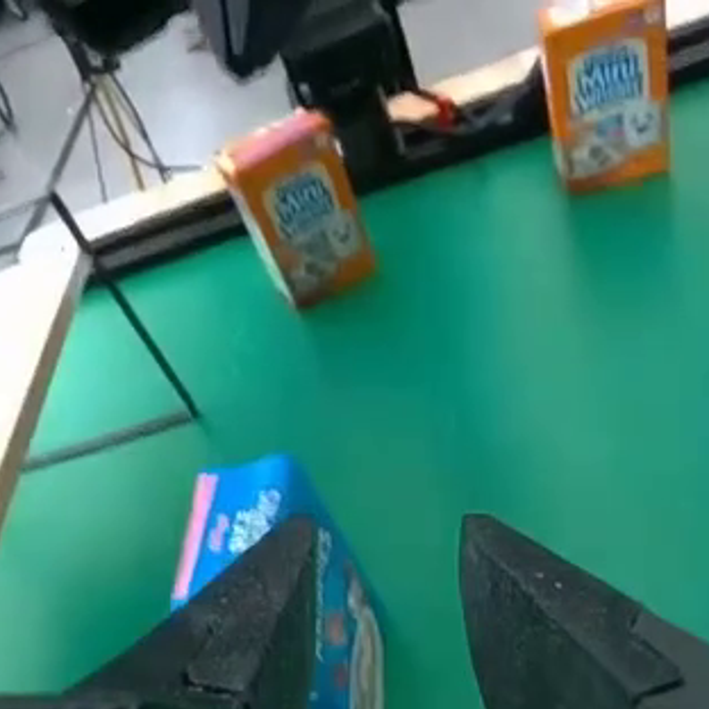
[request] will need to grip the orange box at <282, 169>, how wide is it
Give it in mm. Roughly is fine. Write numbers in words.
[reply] Seventy-six millimetres
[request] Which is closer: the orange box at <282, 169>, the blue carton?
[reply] The blue carton
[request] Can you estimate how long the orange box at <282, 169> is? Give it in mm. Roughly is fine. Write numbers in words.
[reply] One hundred twenty-nine millimetres
